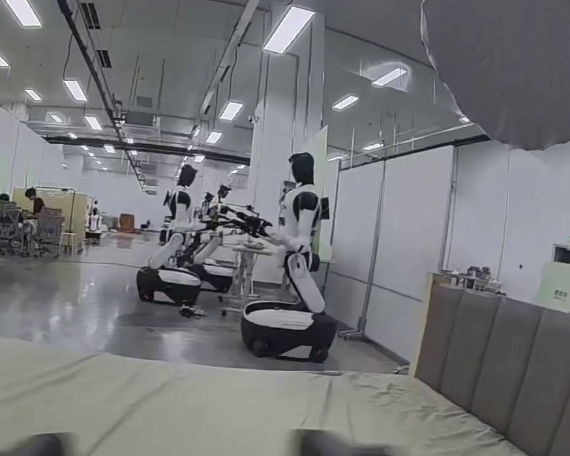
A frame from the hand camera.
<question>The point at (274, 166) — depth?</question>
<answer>6.64 meters.</answer>
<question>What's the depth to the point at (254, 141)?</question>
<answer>6.79 meters.</answer>
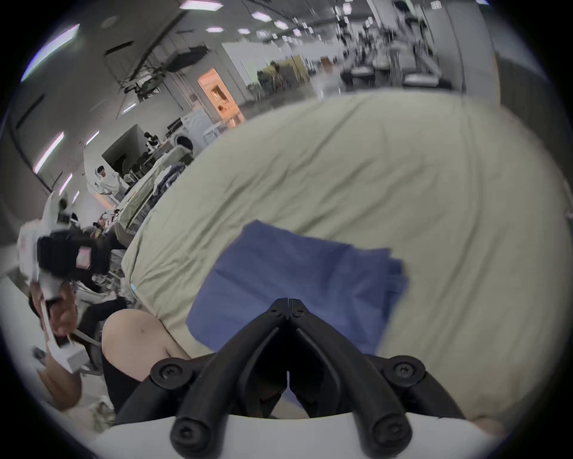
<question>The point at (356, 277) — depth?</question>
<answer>0.16 meters.</answer>
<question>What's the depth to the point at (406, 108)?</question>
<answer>0.38 meters.</answer>
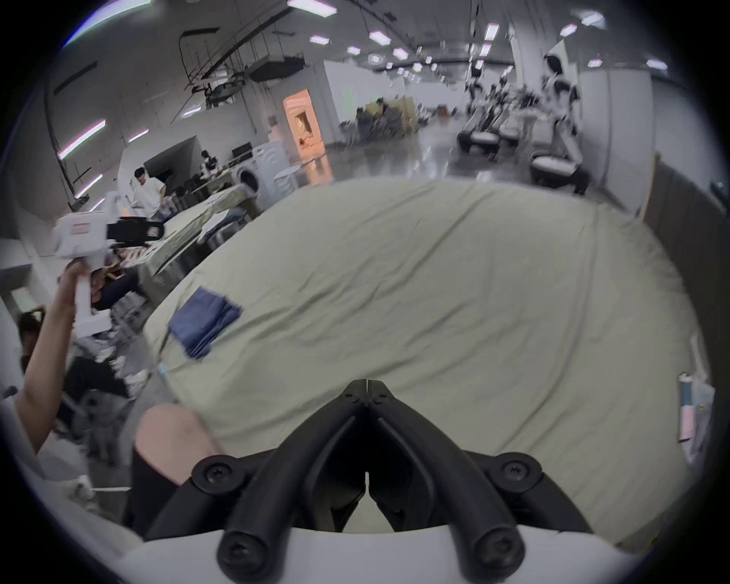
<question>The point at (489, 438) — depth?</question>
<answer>0.21 meters.</answer>
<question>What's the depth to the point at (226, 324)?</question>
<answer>0.46 meters.</answer>
